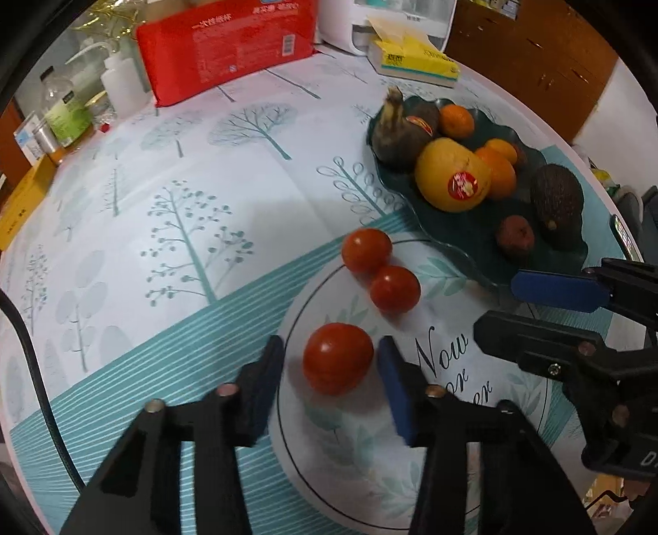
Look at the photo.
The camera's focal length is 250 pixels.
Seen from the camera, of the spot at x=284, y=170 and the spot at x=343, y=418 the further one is the spot at x=284, y=170.
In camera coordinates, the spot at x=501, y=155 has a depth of 15.2 centimeters.
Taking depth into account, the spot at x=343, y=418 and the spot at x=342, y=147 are 20.7 centimeters apart.
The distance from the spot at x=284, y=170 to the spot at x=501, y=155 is 18.1 centimeters.
